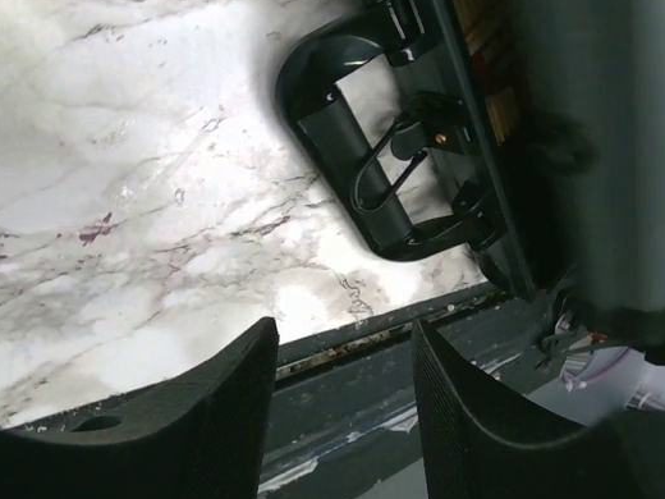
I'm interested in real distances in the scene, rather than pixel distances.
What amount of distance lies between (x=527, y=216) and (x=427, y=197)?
0.06 metres

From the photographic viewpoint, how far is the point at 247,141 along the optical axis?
0.706 feet

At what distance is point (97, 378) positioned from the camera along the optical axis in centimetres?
21.2

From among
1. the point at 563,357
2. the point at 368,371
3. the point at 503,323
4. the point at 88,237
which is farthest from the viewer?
the point at 563,357

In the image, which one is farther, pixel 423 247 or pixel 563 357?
pixel 563 357

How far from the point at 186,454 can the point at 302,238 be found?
0.18 m

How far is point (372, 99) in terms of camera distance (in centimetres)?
24.7

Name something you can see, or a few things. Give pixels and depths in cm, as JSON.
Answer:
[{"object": "thin brown-orange strip", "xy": [475, 22], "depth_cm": 22.8}, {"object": "handle", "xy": [349, 143], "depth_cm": 22.1}]

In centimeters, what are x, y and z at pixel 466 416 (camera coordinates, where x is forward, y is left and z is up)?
(7.8, -2.1, -2.7)

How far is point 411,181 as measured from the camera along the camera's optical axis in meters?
0.28

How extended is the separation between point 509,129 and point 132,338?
0.20 meters

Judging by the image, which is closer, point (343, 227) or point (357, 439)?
point (343, 227)

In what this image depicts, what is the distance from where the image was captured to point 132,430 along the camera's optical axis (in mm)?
70

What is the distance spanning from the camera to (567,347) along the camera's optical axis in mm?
504

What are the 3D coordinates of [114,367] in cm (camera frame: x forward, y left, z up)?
(21.5, 9.2, -5.0)

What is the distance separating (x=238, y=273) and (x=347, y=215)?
2.38 inches

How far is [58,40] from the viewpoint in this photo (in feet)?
0.54

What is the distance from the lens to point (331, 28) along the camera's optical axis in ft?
0.62
